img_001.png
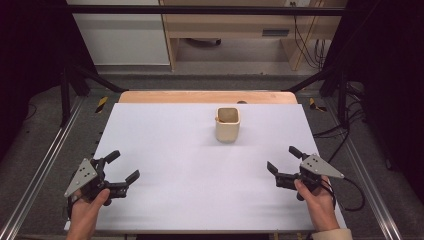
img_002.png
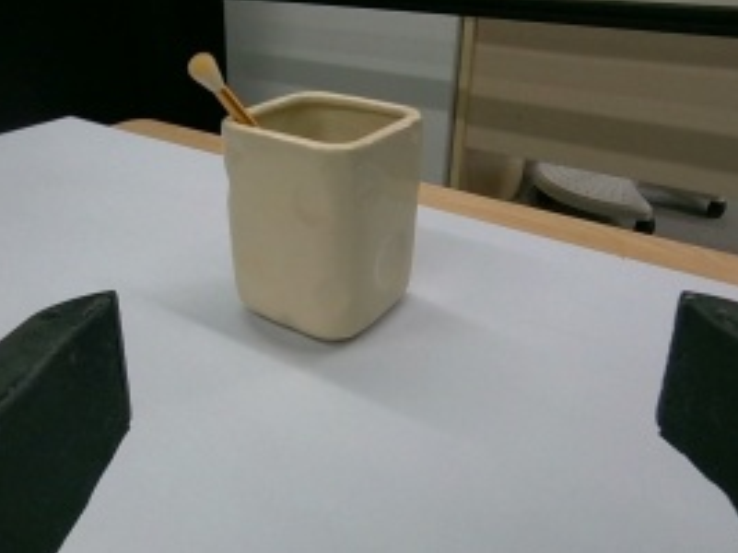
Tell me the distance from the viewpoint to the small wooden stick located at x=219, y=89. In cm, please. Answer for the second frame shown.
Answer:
27.6 centimetres
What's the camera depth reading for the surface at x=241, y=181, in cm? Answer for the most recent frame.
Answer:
28.4 centimetres
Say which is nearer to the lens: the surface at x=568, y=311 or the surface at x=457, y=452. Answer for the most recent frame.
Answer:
the surface at x=457, y=452
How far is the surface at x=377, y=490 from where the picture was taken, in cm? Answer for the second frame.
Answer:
22.8 centimetres
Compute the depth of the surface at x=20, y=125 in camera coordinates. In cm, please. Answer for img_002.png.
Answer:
143.3 centimetres
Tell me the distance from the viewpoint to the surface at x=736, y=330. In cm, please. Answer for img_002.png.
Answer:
7.3 centimetres
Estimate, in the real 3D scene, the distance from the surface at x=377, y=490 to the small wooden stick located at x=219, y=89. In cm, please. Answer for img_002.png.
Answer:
18.9 centimetres
